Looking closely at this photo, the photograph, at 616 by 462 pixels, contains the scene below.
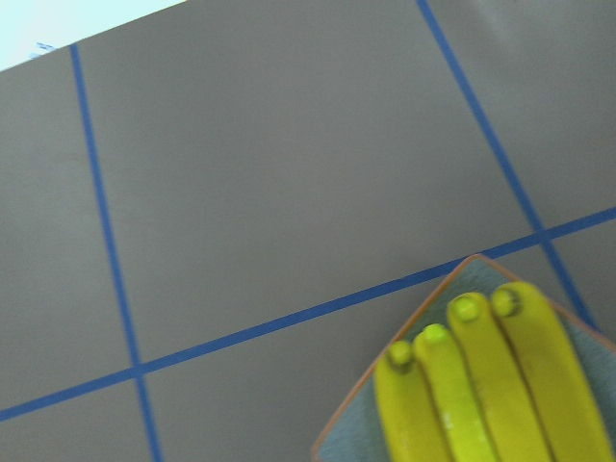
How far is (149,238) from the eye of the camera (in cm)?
47.9

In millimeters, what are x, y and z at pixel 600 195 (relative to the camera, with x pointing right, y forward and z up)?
(267, 407, 34)

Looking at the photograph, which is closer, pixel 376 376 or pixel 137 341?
pixel 376 376

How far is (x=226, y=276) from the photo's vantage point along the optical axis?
17.84 inches

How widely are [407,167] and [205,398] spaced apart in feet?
0.983

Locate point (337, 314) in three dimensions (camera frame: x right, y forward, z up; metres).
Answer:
(0.028, 0.424, -0.077)

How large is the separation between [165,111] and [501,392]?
1.446 ft

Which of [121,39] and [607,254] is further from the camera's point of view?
[121,39]

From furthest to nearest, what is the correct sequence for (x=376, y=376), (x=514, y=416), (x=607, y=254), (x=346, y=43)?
(x=346, y=43) → (x=607, y=254) → (x=376, y=376) → (x=514, y=416)

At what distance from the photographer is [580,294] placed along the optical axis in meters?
0.390

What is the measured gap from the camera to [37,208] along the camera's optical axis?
51.4cm

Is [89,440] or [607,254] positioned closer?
[607,254]

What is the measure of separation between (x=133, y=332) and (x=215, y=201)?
15.8 centimetres

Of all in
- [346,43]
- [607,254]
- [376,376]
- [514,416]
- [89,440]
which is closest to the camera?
[514,416]

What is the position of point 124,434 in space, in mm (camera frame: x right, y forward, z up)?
(-177, 430, -195)

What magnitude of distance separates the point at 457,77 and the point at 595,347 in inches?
11.22

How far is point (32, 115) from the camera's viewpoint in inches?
21.55

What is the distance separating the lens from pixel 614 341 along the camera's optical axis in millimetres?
378

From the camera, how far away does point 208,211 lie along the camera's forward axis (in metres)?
0.474

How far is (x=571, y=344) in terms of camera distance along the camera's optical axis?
12.89 inches

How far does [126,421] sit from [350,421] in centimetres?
22.8

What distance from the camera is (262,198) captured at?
0.467 m

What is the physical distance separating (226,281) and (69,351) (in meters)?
0.183
